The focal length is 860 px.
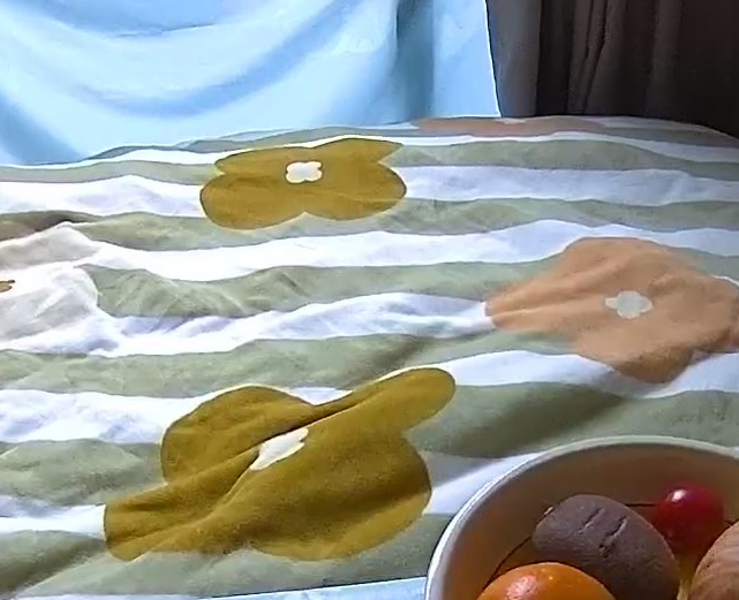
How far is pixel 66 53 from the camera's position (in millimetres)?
1456

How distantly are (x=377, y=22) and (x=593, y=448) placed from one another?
131.0 centimetres

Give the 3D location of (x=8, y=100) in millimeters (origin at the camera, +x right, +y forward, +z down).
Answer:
(-661, 1476, -391)

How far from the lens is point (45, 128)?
150.7 centimetres

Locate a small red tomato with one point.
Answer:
[686,515]

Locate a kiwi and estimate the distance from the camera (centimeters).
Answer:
[605,555], 30.9 centimeters

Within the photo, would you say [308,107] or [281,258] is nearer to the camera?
[281,258]

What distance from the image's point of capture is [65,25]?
143.5 centimetres

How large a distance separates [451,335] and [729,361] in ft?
0.911

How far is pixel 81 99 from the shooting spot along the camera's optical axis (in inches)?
58.86

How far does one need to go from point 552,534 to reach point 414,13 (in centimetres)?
137.5

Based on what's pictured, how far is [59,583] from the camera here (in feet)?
1.900

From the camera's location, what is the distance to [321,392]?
77.9 cm

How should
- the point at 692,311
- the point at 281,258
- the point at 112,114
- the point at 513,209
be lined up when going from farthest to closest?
the point at 112,114 → the point at 513,209 → the point at 281,258 → the point at 692,311

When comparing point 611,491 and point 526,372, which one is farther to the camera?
point 526,372

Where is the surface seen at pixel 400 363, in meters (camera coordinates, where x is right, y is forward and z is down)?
(0.029, 0.812, 0.060)

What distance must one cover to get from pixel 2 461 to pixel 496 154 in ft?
2.536

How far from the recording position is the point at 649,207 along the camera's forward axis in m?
1.085

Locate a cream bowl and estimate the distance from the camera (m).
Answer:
(450,575), 0.316 m

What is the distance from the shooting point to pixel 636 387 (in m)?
0.755
